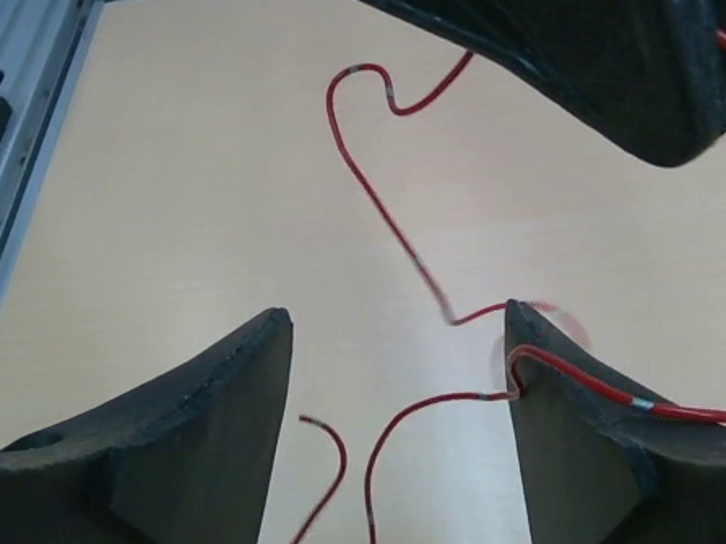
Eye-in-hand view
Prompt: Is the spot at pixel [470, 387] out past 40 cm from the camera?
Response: nope

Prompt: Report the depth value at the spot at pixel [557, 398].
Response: 9.4 cm

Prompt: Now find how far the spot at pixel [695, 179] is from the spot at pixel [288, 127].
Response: 27.4 cm

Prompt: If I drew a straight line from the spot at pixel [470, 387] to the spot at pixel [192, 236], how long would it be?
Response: 19.5 cm

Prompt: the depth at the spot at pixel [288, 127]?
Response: 45.2 cm

